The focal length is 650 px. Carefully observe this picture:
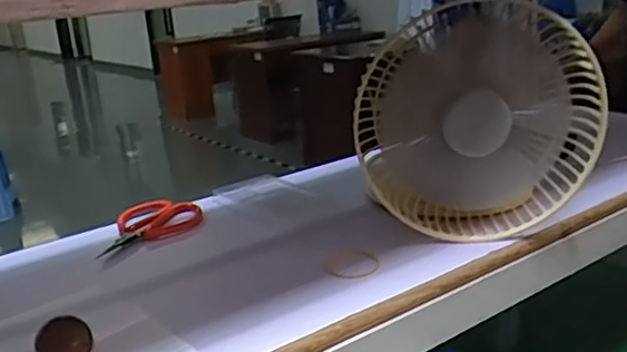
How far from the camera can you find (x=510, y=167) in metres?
0.562

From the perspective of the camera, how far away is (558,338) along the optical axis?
1.019 m

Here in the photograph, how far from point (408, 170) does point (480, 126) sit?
0.078m

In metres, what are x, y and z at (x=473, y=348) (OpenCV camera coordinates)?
(0.282, 0.302, 1.143)

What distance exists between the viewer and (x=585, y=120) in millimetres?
518

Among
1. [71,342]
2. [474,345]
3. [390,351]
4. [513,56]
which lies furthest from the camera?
[474,345]

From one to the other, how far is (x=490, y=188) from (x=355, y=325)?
19.9 centimetres

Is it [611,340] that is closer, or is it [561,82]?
[561,82]

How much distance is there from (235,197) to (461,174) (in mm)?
231

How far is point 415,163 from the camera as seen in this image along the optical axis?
0.562 metres

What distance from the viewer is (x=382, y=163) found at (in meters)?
0.569

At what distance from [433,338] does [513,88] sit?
0.751ft

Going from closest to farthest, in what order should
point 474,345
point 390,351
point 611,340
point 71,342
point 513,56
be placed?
point 71,342, point 390,351, point 513,56, point 611,340, point 474,345

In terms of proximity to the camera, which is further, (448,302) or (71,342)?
(448,302)

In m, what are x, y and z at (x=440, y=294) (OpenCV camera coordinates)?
(0.095, 0.089, 0.487)

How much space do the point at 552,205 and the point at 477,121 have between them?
9.6 cm

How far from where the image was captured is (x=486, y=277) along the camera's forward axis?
52.2cm

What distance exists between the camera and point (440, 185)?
0.569m

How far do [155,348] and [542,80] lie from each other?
1.198 ft

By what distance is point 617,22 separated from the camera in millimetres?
2527

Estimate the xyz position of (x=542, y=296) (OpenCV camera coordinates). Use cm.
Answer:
(35.9, 18.9, 101.7)

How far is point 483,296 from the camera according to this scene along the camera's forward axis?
52.3 centimetres

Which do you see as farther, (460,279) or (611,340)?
(611,340)
